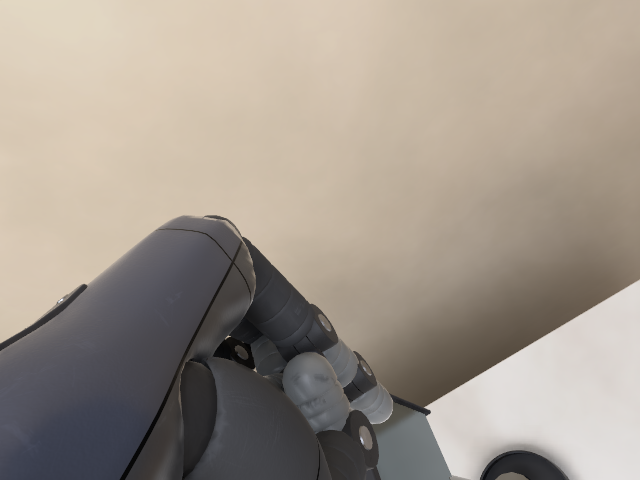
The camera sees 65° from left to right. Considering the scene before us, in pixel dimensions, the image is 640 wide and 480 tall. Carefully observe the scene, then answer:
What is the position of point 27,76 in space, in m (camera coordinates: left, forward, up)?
(0.296, 0.512, 0.165)

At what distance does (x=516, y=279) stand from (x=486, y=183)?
0.325 m

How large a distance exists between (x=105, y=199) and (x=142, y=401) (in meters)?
0.615

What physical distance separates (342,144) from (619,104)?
442mm

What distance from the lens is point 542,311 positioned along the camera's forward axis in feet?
3.895

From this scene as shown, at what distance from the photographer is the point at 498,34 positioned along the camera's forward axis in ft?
2.054

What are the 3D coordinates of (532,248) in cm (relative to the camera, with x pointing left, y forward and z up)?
(-41.4, 98.6, -1.7)

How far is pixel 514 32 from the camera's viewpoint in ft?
2.068

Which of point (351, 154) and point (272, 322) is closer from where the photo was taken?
point (272, 322)

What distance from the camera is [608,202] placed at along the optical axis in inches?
37.24

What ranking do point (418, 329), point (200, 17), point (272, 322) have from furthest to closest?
point (418, 329) > point (200, 17) > point (272, 322)

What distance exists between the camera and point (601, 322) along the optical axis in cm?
62.5

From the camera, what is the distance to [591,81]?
0.722 m

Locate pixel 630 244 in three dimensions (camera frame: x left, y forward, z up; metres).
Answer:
(-0.661, 1.078, -0.010)

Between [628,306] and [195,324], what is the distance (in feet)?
2.137

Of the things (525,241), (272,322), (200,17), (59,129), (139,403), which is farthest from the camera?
(525,241)

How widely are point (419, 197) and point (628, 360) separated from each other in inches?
14.01

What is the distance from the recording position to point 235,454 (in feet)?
0.304

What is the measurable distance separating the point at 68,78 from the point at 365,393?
49.7 cm

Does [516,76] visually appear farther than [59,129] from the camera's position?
Yes

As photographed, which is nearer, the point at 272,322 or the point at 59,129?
the point at 272,322

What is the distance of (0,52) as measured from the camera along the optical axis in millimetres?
490

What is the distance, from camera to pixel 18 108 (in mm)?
532
